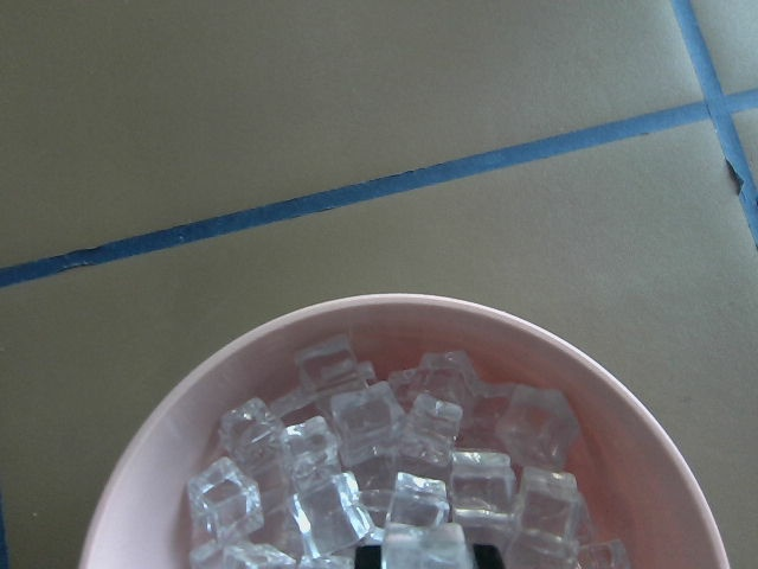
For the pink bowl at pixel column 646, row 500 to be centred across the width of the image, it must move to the left.
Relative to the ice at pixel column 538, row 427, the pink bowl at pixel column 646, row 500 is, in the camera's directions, 3.2 cm to the right, 2.0 cm down and 2.0 cm back.
